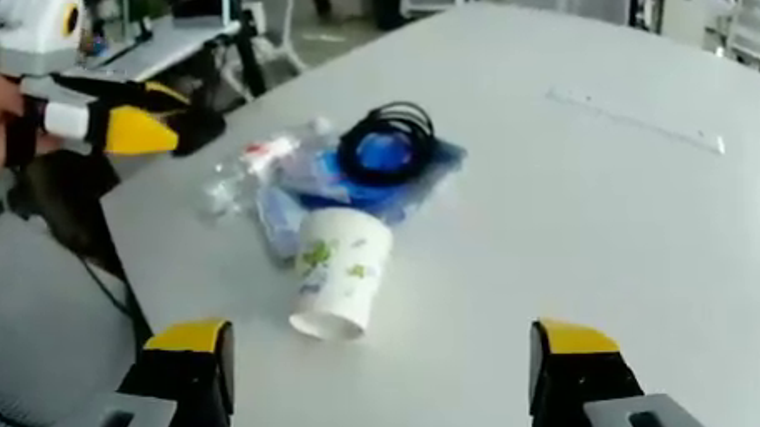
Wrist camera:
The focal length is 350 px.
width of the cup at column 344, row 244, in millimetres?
60 mm.
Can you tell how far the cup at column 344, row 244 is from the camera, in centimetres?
24.1 cm.
